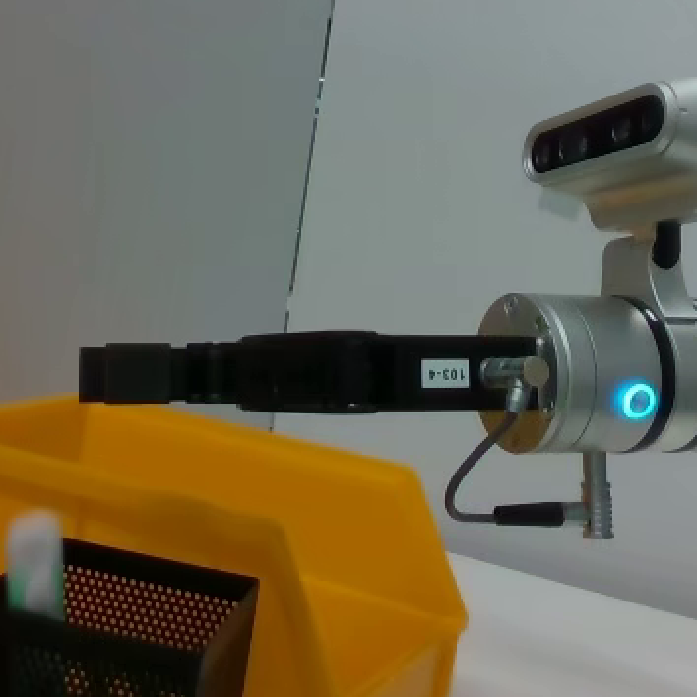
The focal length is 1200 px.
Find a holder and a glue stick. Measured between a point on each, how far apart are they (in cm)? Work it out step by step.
Holder: at (105, 644), depth ≈ 33.5 cm
Glue stick: at (32, 560), depth ≈ 35.8 cm
Gap in the image plane ≈ 3.1 cm
Depth gap = 35.8 − 33.5 = 2.3 cm
Straight-line distance = √(gap in the image plane² + depth gap²) = √(3.1² + 2.3²) = 3.9 cm
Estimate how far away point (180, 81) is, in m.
0.771
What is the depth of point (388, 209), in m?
0.940
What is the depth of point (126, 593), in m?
0.409
